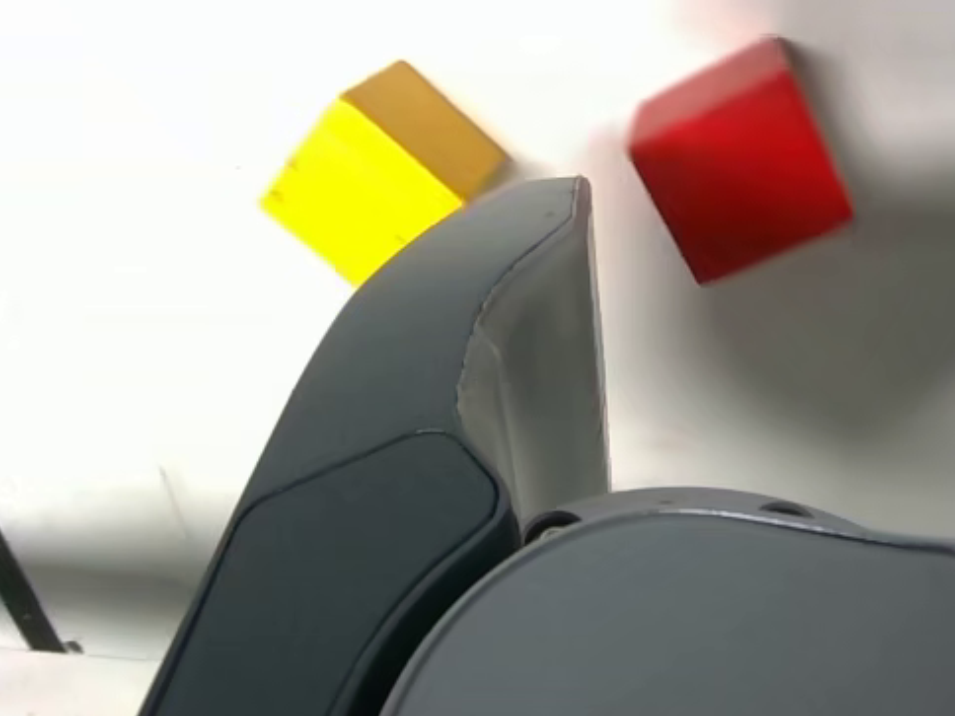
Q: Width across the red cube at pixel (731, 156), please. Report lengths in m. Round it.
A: Approximately 0.04 meters
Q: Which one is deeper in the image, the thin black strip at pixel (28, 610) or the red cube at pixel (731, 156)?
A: The thin black strip
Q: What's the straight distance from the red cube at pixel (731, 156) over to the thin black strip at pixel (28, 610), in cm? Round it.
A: Approximately 39 centimeters
